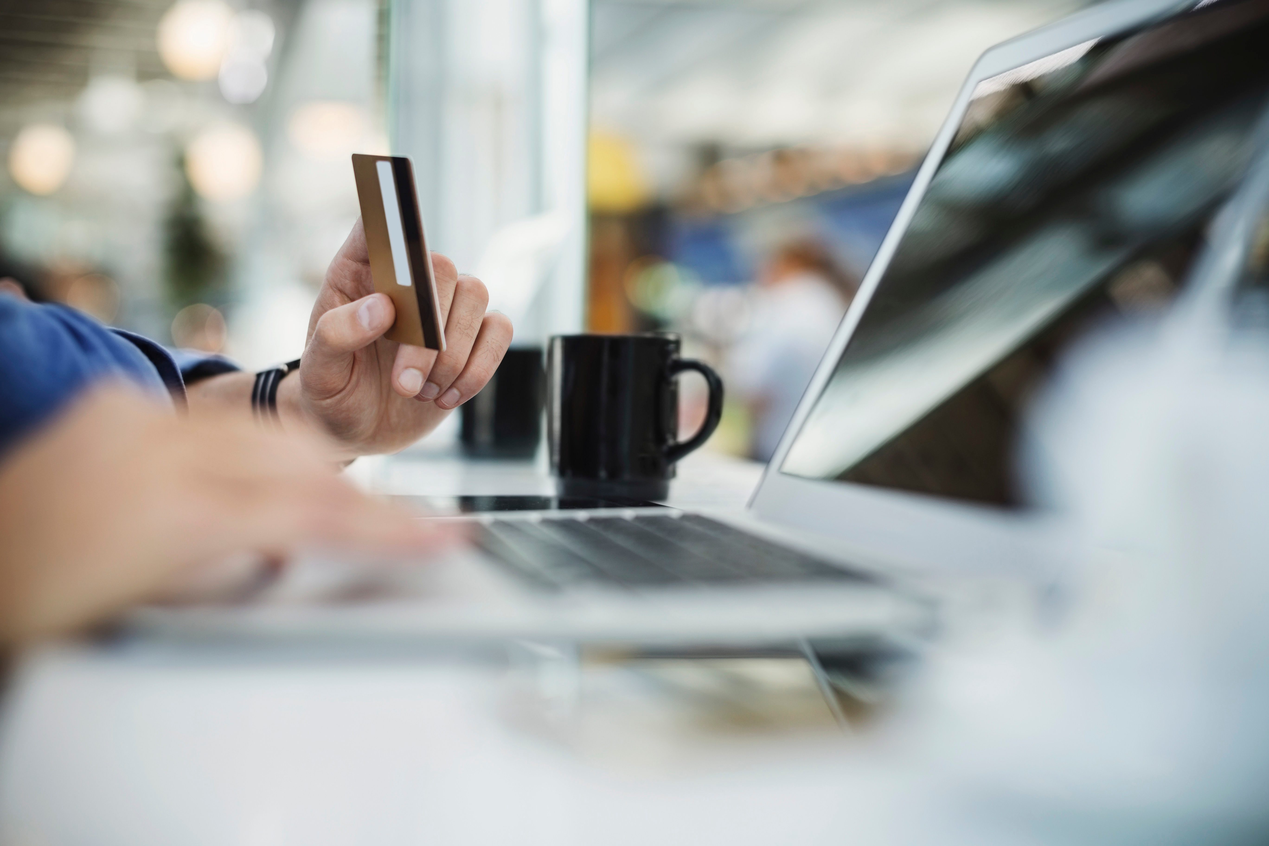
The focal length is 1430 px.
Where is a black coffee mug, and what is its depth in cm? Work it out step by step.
Pixel: (620, 414)
Edges: (604, 497), (633, 335)
Size in the image = √((633 - 604)² + (497 - 335)²) = 165 px
Actual size ≈ 8.6 cm
Distance = focal length · actual size / size in the image = 1430 · 8.6 / 165 = 74.5 cm
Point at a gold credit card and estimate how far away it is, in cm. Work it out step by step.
Pixel: (398, 248)
Edges: (376, 156), (429, 349)
Size in the image = √((429 - 376)² + (349 - 156)²) = 200 px
Actual size ≈ 8.9 cm
Distance = focal length · actual size / size in the image = 1430 · 8.9 / 200 = 63.6 cm
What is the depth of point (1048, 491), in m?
0.50
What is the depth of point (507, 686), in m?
0.43
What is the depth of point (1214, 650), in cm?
42.8
